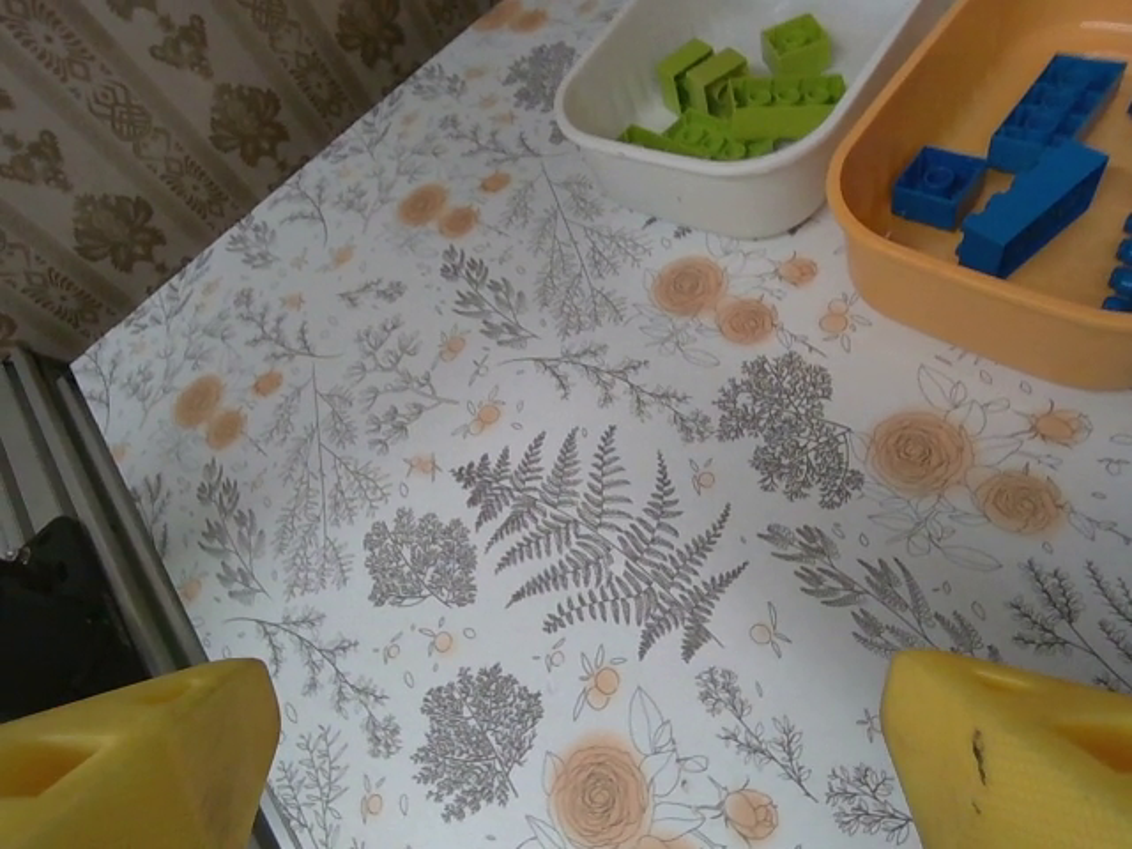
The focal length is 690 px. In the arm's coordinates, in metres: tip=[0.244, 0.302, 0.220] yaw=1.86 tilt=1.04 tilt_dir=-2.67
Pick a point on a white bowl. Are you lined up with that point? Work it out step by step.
White bowl: at (752, 198)
Where the gripper would land, going straight down: (737, 798)
Offset right in the picture ≈ 0.048 m
Offset up in the picture ≈ 0.256 m
Picture right, in the arm's axes = (cos(yaw), sin(yaw)) = (cos(1.86), sin(1.86)) = (-0.285, 0.958)
Picture up, in the arm's axes = (-sin(yaw), cos(yaw)) = (-0.958, -0.285)
Move = offset right * picture right + offset up * picture up = 0.048 * (-0.285, 0.958) + 0.256 * (-0.958, -0.285) = (-0.259, -0.027) m
Goal = tip + move = (0.244, 0.302) + (-0.259, -0.027) = (-0.015, 0.275) m
Distance to move = sqrt((-0.259)^2 + (-0.027)^2) = 0.260 m
Lined up (within 0.02 m)? 0.260 >= 0.02, so no
